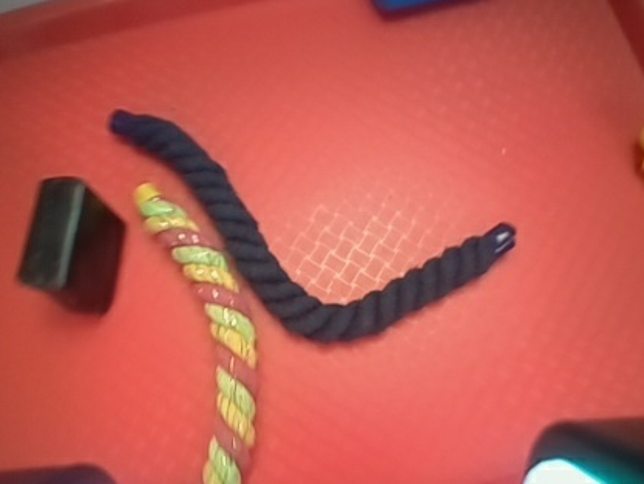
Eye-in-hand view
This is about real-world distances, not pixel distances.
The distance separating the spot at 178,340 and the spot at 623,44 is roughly 29 centimeters.
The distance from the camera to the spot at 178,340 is 23 centimeters.
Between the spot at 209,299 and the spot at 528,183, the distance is 17 centimeters.
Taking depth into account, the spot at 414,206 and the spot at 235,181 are 9 centimeters apart.
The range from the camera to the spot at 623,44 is 29 centimeters.
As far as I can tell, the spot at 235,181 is 26 centimeters from the camera.
